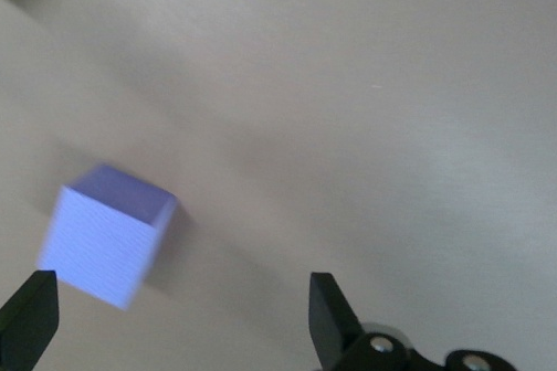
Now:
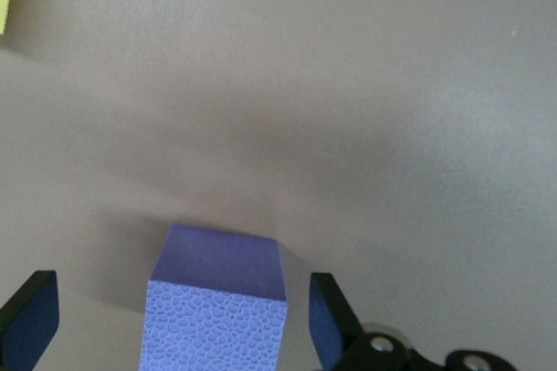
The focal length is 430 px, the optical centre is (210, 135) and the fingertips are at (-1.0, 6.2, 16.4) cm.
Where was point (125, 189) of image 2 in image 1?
[74, 127]
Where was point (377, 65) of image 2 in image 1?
[279, 85]
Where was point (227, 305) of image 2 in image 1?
[115, 220]
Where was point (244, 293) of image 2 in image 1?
[130, 215]
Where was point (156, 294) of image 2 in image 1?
[70, 200]
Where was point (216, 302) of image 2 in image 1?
[108, 216]
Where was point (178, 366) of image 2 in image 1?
[69, 252]
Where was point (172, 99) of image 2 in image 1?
[123, 70]
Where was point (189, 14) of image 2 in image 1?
[150, 14]
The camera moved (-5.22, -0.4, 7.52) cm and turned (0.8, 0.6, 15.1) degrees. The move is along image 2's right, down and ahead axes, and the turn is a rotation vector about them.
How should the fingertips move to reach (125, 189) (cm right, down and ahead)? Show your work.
Match in image 1: (74, 127)
Lens distortion: small
With the camera's turn undone = (74, 127) rotated by (-0.8, -0.6, -15.1) degrees = (72, 169)
Disparity in x = 72 - 125 = -53 px
Pixels from centre = 72 - 210 = -138 px
Depth = (focal length * move right - pixels from centre * move ahead) / disparity = (430 * (-5.22) - (-138) * 7.52) / (-53) = (-2244.6 - (-1037.76)) / (-53) = -1206.84 / (-53) = 22.8 cm
Right of the camera = (x - centre x) * depth / focal length = (125 - 210) * 22.8 / 430 = -4.5 cm
Down from the camera = (y - centre y) * depth / focal length = (189 - 135) * 22.8 / 430 = 2.9 cm
Offset = (right, down, depth) - fingertips = (-4.5, 2.9, 22.8) - (-1.0, 6.2, 16.4) = (-3.5, -3.3, 6.4) cm
Between the fingers? no
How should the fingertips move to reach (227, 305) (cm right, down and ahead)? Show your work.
Match in image 1: (115, 220)
Lens distortion: small
With the camera's turn undone = (115, 220) rotated by (-0.8, -0.6, -15.1) degrees = (136, 249)
Disparity in x = 136 - 227 = -91 px
Pixels from centre = 136 - 210 = -74 px
Depth = (focal length * move right - pixels from centre * move ahead) / disparity = (430 * (-5.22) - (-74) * 7.52) / (-91) = (-2244.6 - (-556.48)) / (-91) = -1688.12 / (-91) = 18.6 cm
Right of the camera = (x - centre x) * depth / focal length = (227 - 210) * 18.6 / 430 = 0.7 cm
Down from the camera = (y - centre y) * depth / focal length = (305 - 135) * 18.6 / 430 = 7.4 cm
Offset = (right, down, depth) - fingertips = (0.7, 7.4, 18.6) - (-1.0, 6.2, 16.4) = (1.7, 1.2, 2.2) cm
Between the fingers? no
